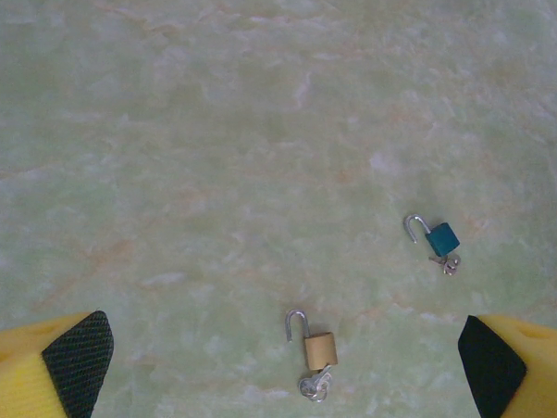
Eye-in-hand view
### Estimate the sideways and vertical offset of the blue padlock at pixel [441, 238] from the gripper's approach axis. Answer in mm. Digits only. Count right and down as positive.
145, 130

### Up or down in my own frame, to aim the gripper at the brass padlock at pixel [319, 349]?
down

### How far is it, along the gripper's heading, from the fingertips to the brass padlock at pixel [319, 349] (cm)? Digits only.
12.3

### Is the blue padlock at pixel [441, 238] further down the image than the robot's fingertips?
no

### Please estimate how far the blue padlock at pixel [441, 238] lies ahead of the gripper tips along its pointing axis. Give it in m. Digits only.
0.212

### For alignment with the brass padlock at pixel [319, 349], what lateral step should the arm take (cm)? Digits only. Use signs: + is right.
2.6

